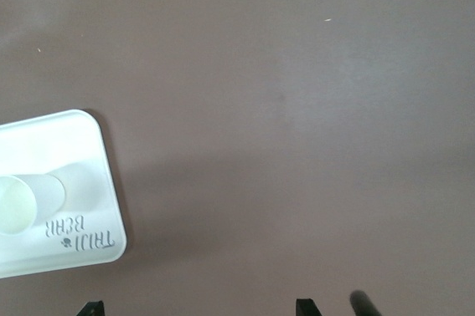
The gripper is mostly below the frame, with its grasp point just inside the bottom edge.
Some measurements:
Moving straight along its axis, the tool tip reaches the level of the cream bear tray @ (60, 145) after 11.6 in.
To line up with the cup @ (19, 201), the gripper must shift left.
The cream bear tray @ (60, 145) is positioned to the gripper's left.
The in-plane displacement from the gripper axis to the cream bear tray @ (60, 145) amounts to 8.2 in to the left and 3.3 in up.
